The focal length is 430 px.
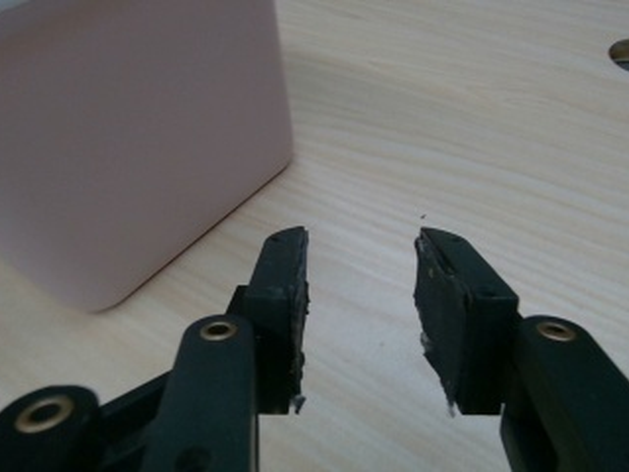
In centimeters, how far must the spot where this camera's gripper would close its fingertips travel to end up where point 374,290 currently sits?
8.7

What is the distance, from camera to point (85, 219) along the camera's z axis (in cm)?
16.9

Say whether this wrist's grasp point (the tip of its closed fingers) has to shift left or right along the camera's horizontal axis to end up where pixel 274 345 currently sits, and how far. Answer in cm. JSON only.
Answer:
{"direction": "left", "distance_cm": 1.9}

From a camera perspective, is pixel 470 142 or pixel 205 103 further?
pixel 470 142

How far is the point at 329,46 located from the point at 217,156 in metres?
0.172

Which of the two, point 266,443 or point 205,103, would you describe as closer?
point 266,443

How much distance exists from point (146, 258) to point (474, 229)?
15.9 cm

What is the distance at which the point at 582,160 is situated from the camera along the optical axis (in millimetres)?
232

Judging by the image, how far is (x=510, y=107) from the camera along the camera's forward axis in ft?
0.870

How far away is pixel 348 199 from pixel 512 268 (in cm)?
8.8

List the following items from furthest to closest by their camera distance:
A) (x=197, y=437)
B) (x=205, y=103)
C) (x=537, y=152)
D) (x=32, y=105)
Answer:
(x=537, y=152) → (x=205, y=103) → (x=32, y=105) → (x=197, y=437)

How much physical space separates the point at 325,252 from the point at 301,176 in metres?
0.055

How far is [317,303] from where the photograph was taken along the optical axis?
195 mm

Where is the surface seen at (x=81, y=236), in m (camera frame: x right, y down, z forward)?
(-0.093, 0.000, 0.172)

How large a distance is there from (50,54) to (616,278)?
23.6 centimetres

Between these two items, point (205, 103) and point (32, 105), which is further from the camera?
point (205, 103)

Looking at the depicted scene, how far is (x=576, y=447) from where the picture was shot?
0.050 meters

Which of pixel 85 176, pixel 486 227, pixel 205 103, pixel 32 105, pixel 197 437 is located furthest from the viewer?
pixel 486 227

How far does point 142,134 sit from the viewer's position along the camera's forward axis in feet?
0.554

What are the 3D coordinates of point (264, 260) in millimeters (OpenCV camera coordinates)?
(-10, 5, 89)

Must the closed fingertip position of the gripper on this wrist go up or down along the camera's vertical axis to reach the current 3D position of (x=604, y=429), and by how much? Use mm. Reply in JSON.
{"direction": "down", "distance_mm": 17}

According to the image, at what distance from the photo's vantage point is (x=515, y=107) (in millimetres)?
265

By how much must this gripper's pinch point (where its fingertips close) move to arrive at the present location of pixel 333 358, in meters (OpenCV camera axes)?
(-0.004, 0.045, 0.066)

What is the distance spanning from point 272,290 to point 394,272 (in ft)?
0.431

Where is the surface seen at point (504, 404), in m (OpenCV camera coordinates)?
(0.035, 0.031, 0.077)

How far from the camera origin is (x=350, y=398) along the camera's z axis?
16.8 centimetres

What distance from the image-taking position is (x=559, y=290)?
0.187 m
